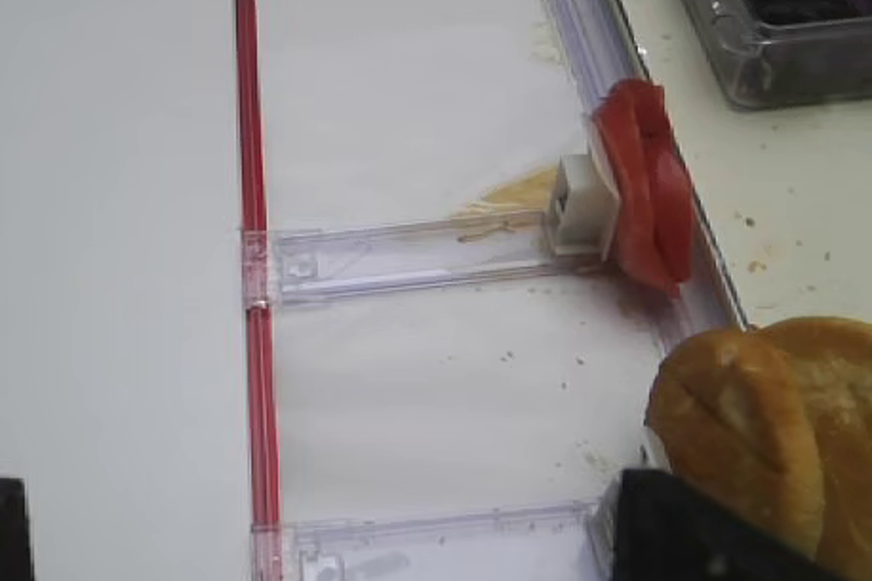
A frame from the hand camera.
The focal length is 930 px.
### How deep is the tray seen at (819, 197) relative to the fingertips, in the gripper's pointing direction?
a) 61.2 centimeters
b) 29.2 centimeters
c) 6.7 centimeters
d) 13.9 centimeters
b

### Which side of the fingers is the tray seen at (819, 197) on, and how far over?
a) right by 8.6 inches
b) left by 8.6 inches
a

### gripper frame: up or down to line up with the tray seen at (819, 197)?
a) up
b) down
b

